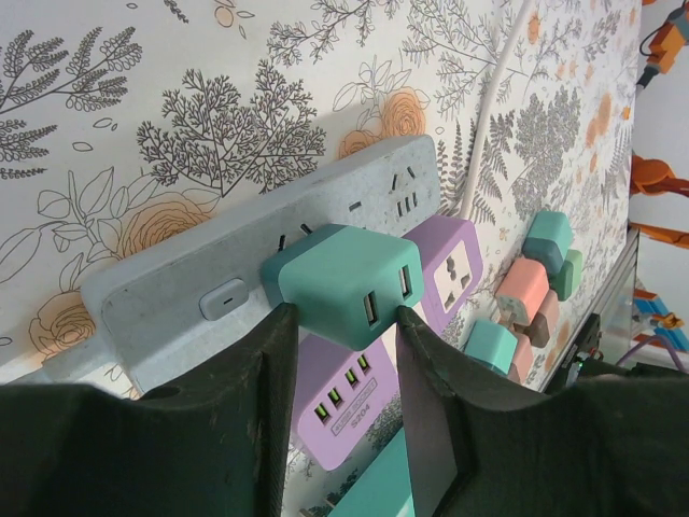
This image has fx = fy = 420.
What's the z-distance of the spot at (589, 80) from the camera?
Estimated at 42.7 cm.
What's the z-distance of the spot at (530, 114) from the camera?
Estimated at 34.9 cm.
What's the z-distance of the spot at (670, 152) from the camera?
Estimated at 61.6 cm.
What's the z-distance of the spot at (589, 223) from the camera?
Estimated at 51.6 cm.
